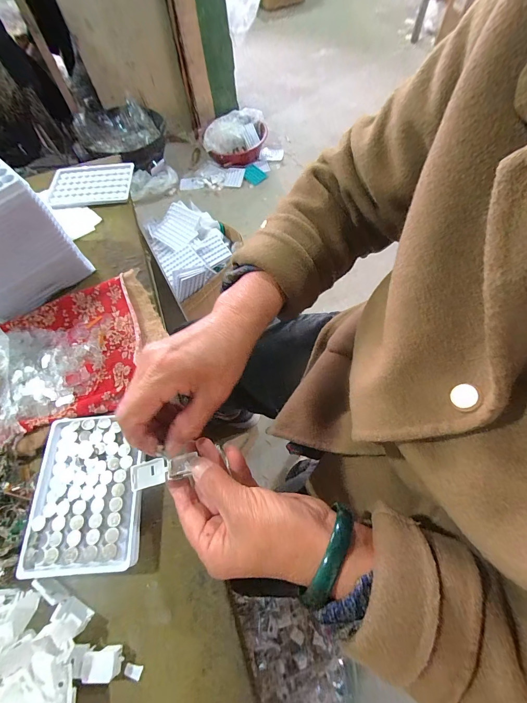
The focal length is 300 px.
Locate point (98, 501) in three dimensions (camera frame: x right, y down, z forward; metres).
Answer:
(-0.144, 0.131, 0.263)

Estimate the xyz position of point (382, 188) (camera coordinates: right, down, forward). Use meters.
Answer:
(0.099, -0.136, 0.252)

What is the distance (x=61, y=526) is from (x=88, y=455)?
0.192 feet

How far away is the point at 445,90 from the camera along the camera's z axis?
0.189 meters

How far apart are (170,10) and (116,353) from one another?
1.632m

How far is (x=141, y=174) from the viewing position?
1.428m

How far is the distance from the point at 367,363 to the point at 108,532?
255mm

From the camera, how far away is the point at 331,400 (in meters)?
0.344

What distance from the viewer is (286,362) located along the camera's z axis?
431 mm

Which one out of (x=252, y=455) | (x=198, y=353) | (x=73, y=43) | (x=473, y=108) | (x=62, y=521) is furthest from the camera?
(x=73, y=43)

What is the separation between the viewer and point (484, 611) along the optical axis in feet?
0.576

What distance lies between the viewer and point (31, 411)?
0.307m

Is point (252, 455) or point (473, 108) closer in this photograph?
point (473, 108)

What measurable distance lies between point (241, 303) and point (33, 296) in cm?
29.6

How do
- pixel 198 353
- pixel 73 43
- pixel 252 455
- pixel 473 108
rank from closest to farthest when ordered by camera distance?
pixel 473 108, pixel 198 353, pixel 252 455, pixel 73 43

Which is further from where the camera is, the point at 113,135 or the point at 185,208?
the point at 113,135

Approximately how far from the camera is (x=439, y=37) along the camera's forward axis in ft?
5.871

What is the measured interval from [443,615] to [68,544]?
27.7 centimetres

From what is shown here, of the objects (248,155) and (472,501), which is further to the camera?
(248,155)

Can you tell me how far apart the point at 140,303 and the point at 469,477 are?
0.357 meters

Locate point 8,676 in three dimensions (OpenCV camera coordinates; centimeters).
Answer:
(-17.6, 22.5, 20.8)

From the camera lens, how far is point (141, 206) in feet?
5.114

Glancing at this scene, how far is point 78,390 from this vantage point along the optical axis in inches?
12.51
